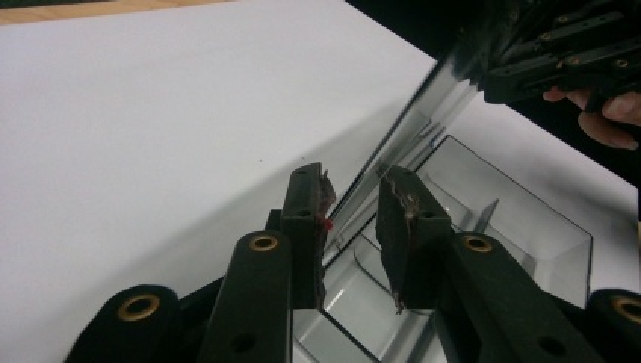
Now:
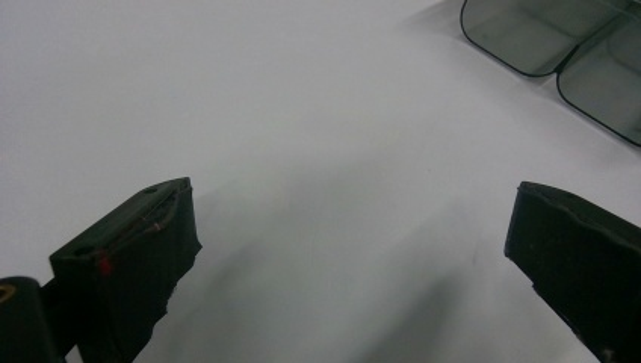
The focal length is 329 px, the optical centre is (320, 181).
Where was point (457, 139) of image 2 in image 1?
out of view
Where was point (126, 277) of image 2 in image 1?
on the gripper
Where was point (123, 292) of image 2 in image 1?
on the gripper
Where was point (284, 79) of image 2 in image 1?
out of view
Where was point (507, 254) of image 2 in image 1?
on the gripper
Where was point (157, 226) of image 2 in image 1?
on the gripper
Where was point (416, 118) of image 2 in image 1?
out of view
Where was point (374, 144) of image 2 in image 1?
out of view
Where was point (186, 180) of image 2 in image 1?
on the gripper
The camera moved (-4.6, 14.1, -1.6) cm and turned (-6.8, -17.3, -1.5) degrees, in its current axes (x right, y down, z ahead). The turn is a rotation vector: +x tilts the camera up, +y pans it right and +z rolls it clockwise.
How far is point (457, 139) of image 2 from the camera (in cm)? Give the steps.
In image 1: out of view, so can't triangulate
Depth: about 14.6 cm
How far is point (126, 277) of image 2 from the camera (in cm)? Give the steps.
In image 1: it moves with the camera, so can't triangulate
Depth: about 6.0 cm
